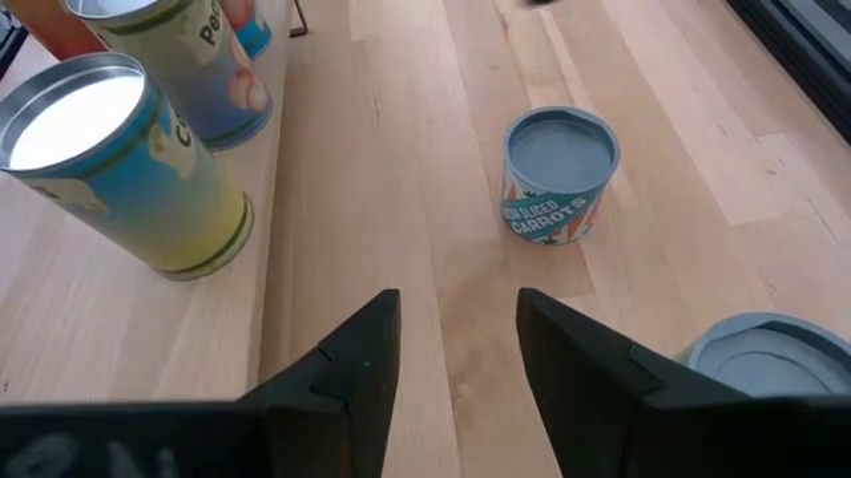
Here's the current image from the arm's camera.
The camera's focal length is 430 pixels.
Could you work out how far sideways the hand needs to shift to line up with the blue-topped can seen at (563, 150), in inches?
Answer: 2.8 inches to the right
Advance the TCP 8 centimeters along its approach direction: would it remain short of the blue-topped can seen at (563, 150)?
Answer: Yes
